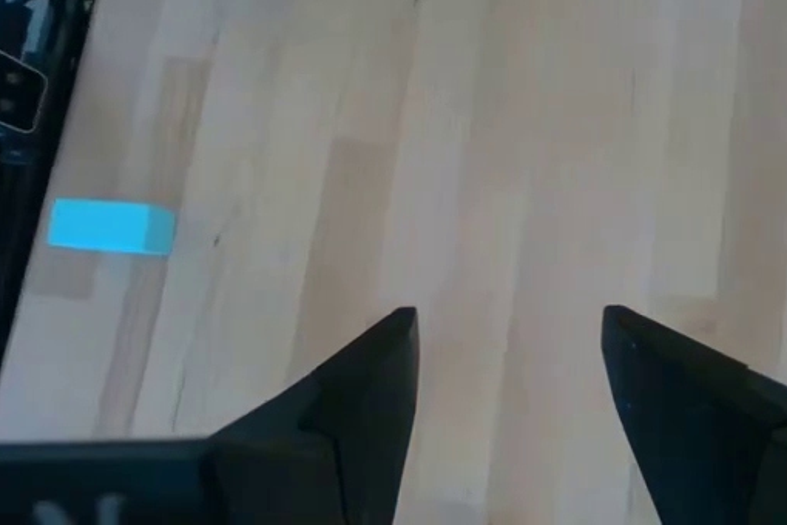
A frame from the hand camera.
Q: Quick check: width of the teal bar @ [110, 227]? Reply in plain English.
A: Probably around 3.2 centimetres.
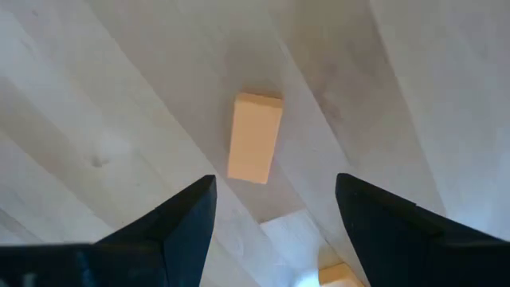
Q: Quick check: width of the orange bar @ [255, 137]? Reply in plain English.
A: Probably around 2.9 centimetres.
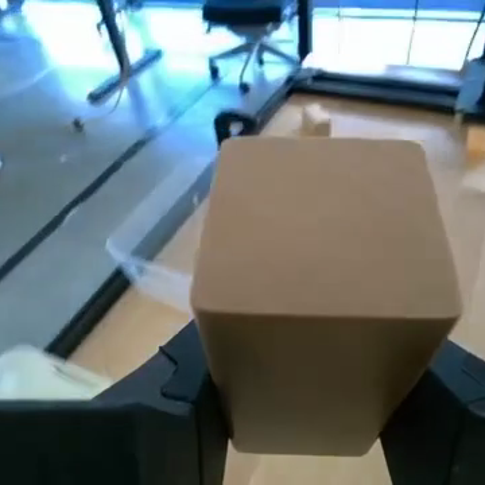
Q: Quick check: width of the tan wooden block @ [328, 270]? Reply in plain English.
A: Probably around 3.1 centimetres.
